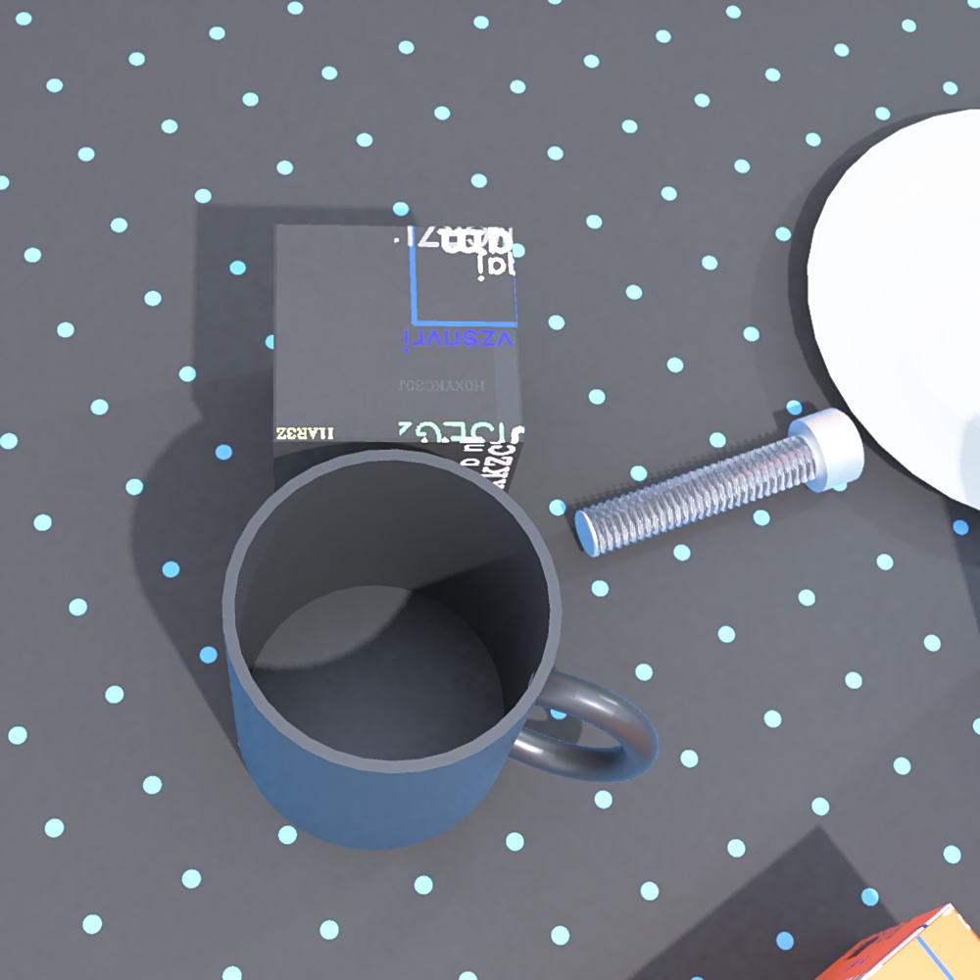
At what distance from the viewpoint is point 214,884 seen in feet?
1.598

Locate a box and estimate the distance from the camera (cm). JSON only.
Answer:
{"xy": [395, 346], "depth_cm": 45.6}

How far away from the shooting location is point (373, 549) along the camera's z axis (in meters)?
0.491

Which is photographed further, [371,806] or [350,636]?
[350,636]

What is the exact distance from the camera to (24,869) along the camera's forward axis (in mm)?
483

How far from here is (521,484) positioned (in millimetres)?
545

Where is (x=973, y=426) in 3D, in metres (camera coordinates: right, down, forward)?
(0.163, -0.021, 0.566)

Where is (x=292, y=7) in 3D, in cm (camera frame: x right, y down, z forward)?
(-7.1, -17.4, 60.5)

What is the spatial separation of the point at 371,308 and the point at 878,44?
271 mm

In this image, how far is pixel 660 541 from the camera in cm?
54.3

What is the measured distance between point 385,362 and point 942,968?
0.702 feet

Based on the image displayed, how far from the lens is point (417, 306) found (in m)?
0.462

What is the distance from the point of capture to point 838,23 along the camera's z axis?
63.0 cm

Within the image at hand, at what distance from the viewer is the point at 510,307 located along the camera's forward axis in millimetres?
465

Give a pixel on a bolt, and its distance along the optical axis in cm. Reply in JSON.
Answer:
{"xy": [729, 483], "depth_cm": 53.2}

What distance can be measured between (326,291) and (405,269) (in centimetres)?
2.3

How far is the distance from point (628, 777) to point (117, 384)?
21.1 cm

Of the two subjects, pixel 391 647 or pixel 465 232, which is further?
pixel 391 647

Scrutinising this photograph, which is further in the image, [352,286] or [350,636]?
[350,636]
